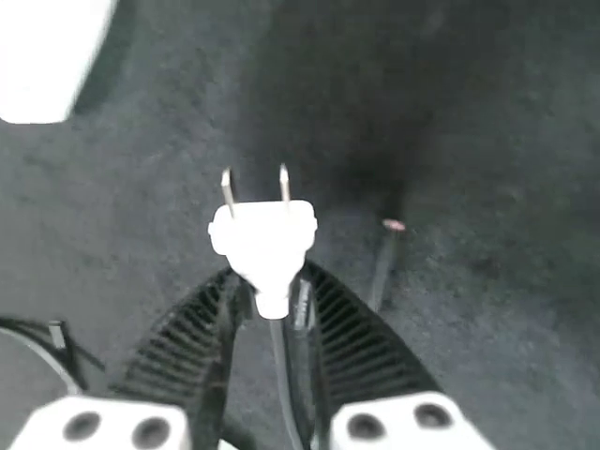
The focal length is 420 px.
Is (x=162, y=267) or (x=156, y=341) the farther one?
(x=162, y=267)

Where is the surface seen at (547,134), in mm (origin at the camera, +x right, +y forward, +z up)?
(68, 115, 23)

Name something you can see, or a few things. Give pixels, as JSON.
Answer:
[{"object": "white block", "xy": [47, 52]}]

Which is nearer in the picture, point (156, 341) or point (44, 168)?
point (156, 341)

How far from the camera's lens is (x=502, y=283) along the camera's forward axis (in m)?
0.135

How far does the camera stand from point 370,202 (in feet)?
0.443

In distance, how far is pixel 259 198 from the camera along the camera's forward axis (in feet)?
0.476

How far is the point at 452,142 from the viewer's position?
0.398ft

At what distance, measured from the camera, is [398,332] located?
0.151 metres

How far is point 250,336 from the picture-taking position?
6.69 inches

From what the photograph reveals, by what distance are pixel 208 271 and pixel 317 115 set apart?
2.88 inches

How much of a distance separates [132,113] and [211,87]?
32 mm

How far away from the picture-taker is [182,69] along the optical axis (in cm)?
13.4

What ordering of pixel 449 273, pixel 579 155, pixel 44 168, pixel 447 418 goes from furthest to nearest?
1. pixel 44 168
2. pixel 449 273
3. pixel 579 155
4. pixel 447 418

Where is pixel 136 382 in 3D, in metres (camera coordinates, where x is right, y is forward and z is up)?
(-0.032, 0.087, -0.033)

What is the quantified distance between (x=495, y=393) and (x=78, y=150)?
17.3cm

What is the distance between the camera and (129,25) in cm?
13.3
